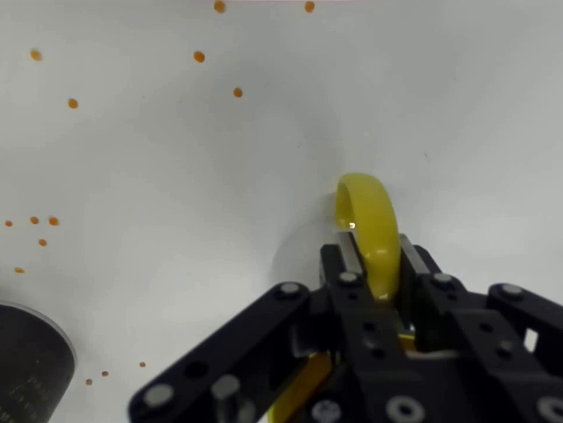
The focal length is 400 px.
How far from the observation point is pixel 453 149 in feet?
0.698

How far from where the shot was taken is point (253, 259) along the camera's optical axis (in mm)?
240

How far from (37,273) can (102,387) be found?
3.79 inches

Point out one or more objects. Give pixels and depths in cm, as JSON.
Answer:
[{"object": "grains", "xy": [53, 221], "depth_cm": 22.7}]

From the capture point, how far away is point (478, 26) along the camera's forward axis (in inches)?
7.38

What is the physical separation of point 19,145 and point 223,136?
0.104 meters

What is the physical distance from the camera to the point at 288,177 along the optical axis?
21.8 centimetres

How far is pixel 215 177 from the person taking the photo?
218 mm

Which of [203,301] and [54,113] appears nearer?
[54,113]

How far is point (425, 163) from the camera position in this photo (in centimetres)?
21.6

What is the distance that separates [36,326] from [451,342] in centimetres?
24.1

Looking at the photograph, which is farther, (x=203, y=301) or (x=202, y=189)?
(x=203, y=301)

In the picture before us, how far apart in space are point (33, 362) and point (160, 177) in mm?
130

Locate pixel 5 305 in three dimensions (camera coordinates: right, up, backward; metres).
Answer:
(-0.164, -0.056, -0.244)

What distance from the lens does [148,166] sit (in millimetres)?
215

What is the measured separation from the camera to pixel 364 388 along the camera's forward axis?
7.5cm

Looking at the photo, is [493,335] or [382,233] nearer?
[493,335]

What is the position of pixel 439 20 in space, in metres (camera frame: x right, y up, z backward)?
(0.074, 0.089, -0.186)
